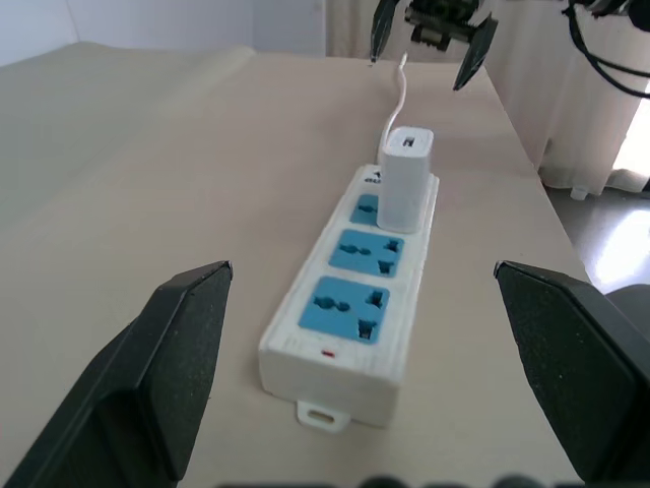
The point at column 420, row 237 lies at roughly 227 mm from the camera.
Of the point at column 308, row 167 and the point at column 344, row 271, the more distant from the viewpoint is the point at column 308, row 167.
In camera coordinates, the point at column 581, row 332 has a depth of 69 mm.
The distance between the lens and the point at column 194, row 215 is 308 mm.
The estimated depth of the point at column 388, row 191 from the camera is 217 mm.
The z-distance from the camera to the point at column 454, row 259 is 264 mm.
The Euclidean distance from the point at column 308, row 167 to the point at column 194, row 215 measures 116 mm.
